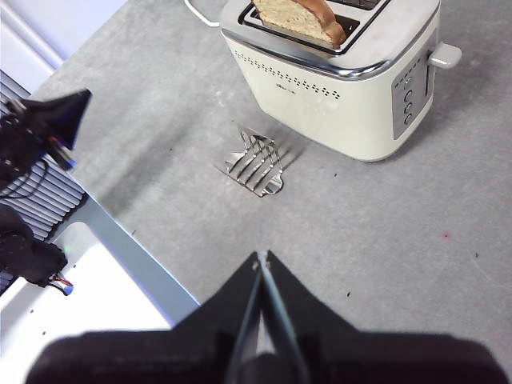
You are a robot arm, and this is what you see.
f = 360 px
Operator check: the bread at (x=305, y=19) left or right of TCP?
Right.
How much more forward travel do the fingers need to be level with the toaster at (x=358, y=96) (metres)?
0.276 metres.
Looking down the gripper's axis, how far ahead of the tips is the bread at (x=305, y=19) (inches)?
11.7 inches.
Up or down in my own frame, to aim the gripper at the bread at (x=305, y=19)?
Up.
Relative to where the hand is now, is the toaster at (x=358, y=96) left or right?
Right.
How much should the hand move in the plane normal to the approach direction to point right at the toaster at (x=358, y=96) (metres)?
0.098 metres to the right; 0.028 metres up.
